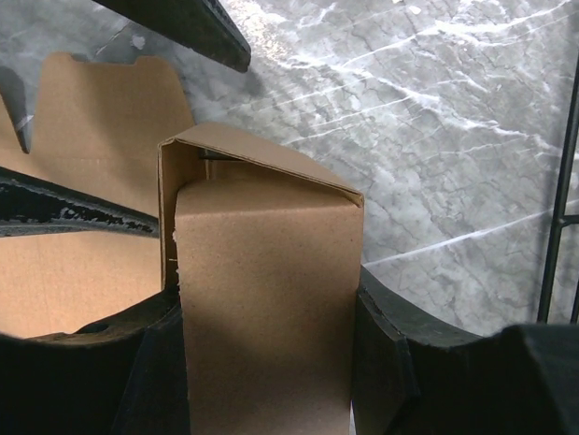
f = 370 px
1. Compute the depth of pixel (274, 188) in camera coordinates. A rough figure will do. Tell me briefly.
Depth: 11 cm.
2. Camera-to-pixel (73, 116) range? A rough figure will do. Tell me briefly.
Looks like 18 cm.
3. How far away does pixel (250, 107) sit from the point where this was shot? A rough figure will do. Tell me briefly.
Estimated at 18 cm.
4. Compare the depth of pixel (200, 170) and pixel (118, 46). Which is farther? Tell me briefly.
Pixel (118, 46) is the farther one.
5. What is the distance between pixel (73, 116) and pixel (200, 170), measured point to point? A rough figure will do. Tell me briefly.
Roughly 10 cm.
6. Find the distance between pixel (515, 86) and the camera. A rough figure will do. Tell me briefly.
About 18 cm.
